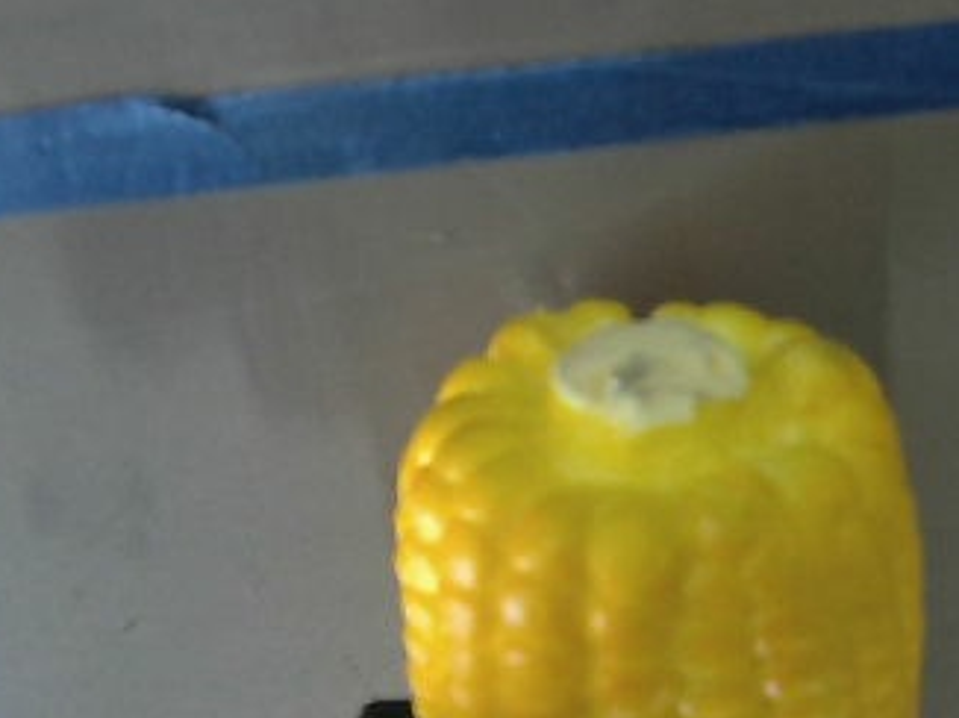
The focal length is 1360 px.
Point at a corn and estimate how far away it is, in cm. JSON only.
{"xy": [660, 537], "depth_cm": 11.2}
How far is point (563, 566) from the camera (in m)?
0.112
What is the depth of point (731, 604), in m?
0.112
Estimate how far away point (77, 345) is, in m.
0.141
